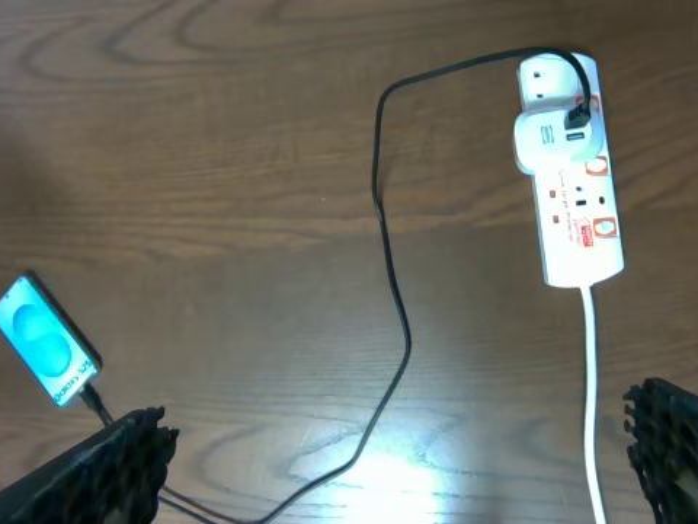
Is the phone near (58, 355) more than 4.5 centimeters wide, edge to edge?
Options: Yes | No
Yes
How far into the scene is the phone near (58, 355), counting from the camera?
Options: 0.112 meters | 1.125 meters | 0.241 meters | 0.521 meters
0.521 meters
